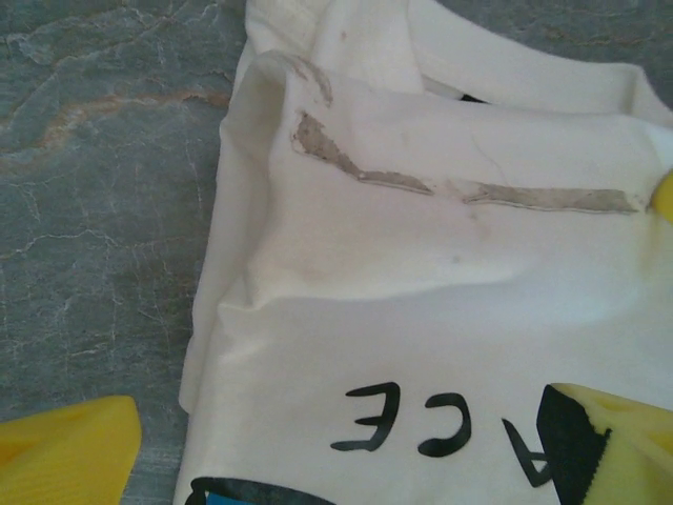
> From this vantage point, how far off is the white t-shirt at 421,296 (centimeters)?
14.3 centimeters
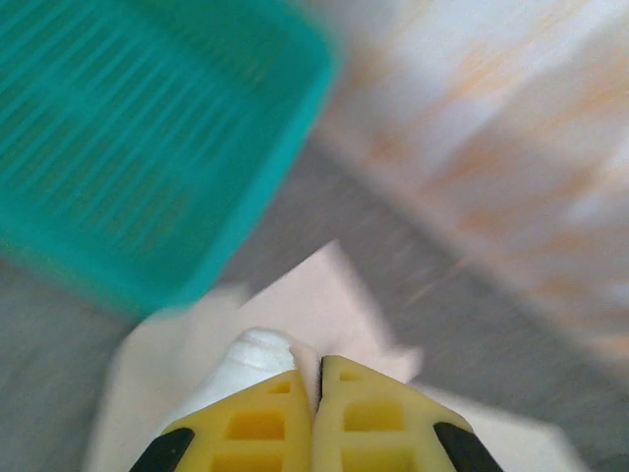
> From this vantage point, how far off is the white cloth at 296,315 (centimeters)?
37.1 centimeters
